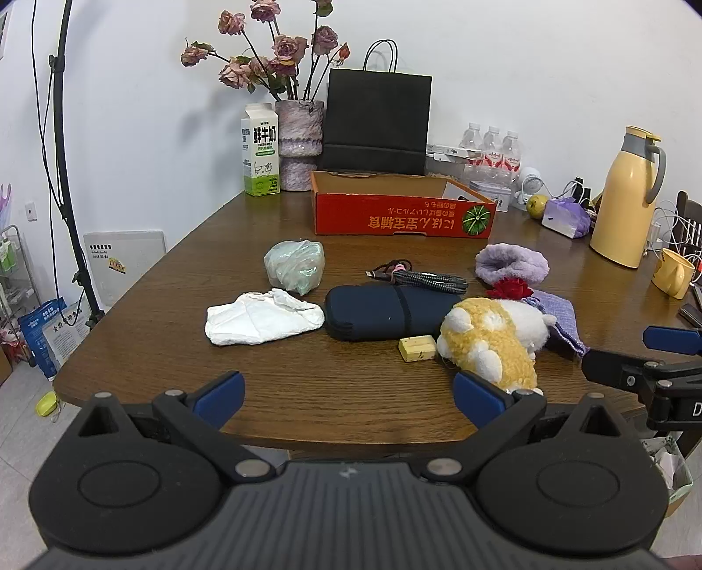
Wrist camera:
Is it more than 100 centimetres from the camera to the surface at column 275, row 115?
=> No.
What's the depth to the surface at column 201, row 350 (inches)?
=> 10.9 inches.
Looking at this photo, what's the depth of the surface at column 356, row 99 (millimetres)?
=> 699 millimetres.
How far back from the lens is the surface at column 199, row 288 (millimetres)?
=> 372 millimetres.
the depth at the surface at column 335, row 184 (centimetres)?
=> 71.0 centimetres.
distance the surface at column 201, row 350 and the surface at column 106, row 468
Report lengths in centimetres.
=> 24.6 centimetres.
